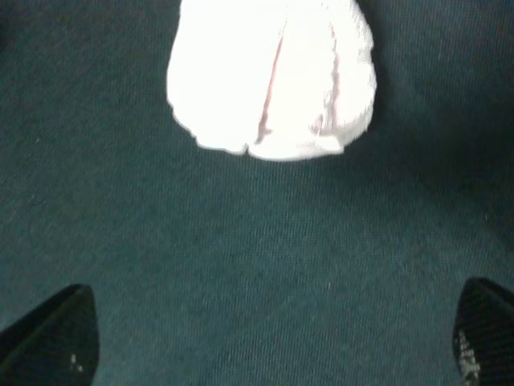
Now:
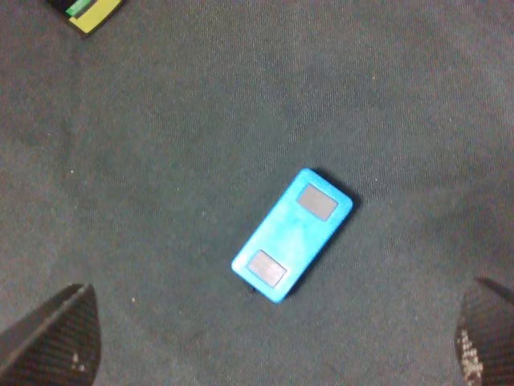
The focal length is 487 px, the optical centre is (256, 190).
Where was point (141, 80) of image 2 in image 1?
out of view
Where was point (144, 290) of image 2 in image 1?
out of view
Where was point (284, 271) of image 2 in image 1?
out of view
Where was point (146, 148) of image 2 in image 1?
out of view
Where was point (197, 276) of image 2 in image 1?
out of view
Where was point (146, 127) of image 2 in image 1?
out of view
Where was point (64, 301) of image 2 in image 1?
on the gripper
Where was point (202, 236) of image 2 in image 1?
out of view
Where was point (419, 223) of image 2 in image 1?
out of view
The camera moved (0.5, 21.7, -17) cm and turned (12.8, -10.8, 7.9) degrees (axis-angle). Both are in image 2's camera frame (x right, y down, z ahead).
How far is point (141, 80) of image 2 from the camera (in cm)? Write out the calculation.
Match in image 1: out of view, so can't triangulate
Depth ≈ 47.4 cm
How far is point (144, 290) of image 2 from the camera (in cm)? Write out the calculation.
Match in image 1: out of view, so can't triangulate
Depth ≈ 45.8 cm
